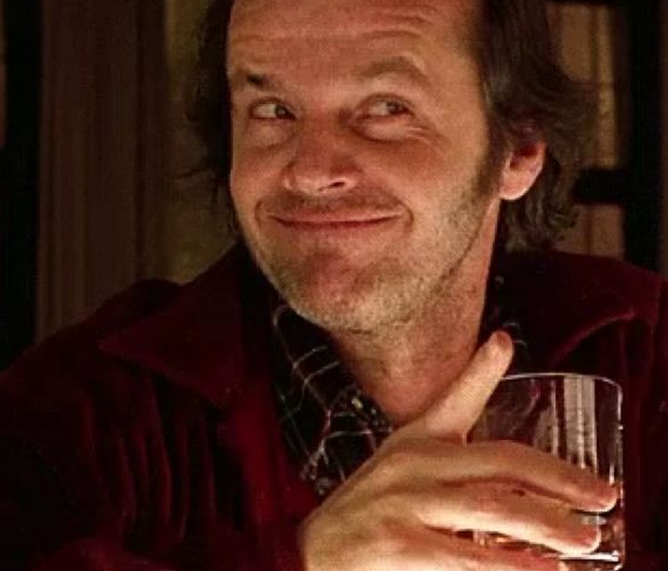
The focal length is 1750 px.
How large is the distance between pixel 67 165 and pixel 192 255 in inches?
23.5

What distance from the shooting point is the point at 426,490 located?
3.19 ft

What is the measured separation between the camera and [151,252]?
22.3 ft

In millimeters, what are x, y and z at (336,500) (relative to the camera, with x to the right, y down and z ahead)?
(1, 123, 997)

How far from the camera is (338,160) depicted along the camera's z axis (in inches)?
55.8

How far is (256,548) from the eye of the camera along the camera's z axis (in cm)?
101

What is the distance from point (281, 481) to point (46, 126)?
546 centimetres

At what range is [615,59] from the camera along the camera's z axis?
7.83 meters

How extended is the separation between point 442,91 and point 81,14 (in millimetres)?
5426

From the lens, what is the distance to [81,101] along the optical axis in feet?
22.2

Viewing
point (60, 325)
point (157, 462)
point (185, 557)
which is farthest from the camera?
point (60, 325)

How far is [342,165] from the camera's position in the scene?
1.42 m

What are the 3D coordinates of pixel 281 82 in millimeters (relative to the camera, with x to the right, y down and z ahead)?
(-43, -164, 1430)

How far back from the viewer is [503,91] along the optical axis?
164cm

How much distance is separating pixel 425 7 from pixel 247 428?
0.40 metres

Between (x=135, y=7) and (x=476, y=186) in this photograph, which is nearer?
(x=476, y=186)

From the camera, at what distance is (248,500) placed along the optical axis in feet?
4.59

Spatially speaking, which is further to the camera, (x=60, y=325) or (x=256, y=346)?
(x=60, y=325)

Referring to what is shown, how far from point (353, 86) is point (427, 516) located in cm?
56

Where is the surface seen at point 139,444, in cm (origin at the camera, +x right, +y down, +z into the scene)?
(-15, 12, 137)

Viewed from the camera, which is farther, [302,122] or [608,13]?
[608,13]

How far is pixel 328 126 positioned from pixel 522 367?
0.29 m

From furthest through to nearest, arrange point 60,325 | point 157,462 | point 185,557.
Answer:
point 60,325
point 157,462
point 185,557
